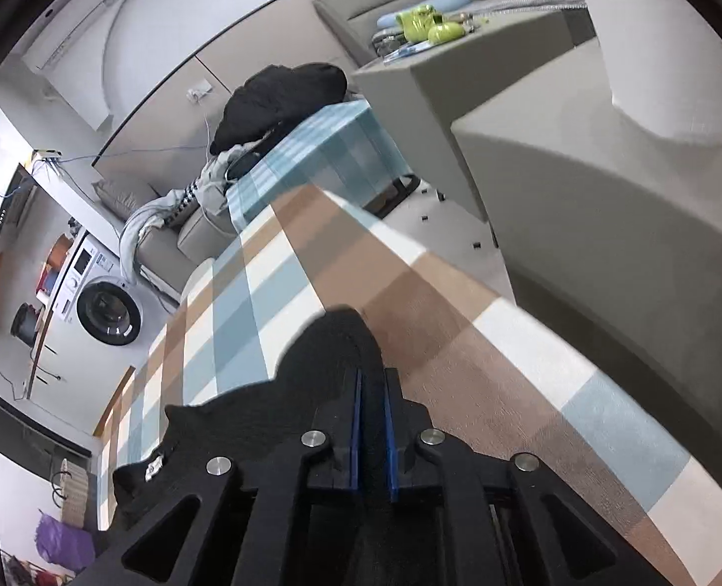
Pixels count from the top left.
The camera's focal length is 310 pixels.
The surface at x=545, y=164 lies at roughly 131 millimetres from the camera.
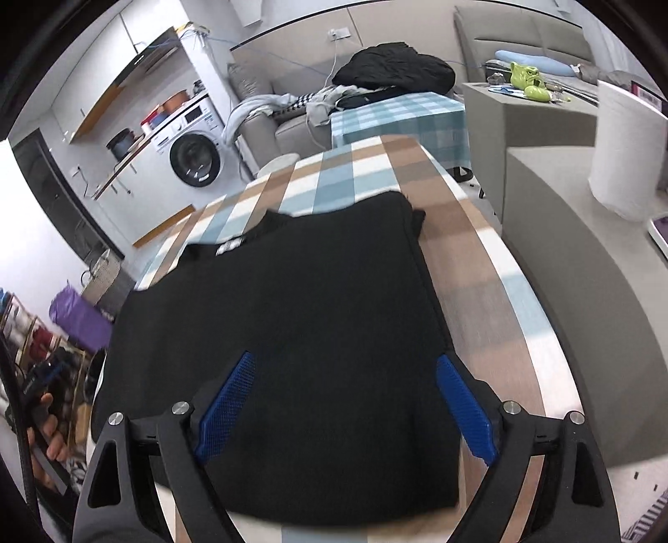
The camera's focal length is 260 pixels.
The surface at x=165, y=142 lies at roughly 1490 millimetres from the camera.
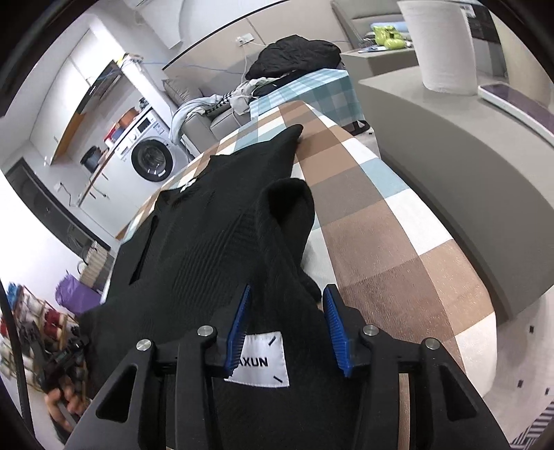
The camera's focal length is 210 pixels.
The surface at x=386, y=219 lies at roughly 166 millimetres from the camera.
